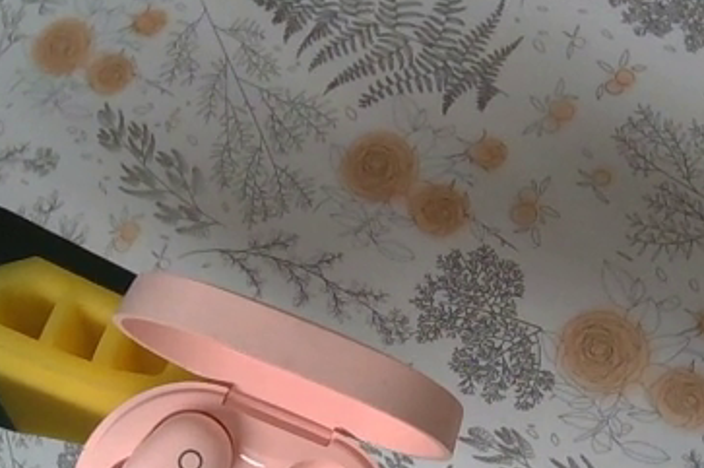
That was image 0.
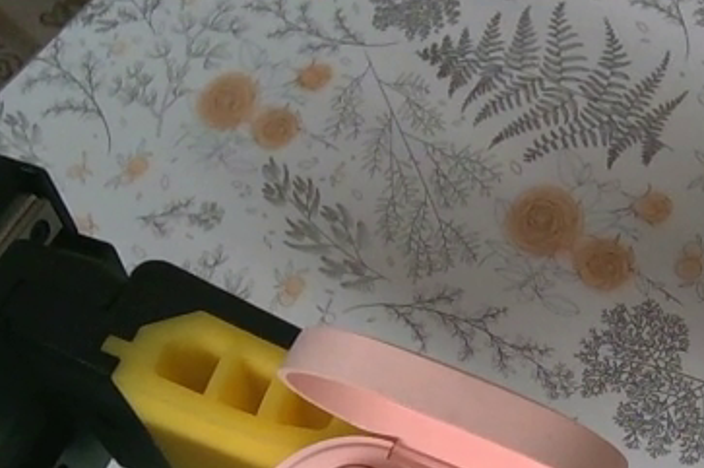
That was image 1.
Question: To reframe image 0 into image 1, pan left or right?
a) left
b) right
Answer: a

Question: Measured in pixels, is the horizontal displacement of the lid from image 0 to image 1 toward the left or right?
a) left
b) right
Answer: b

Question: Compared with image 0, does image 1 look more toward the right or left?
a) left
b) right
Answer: a

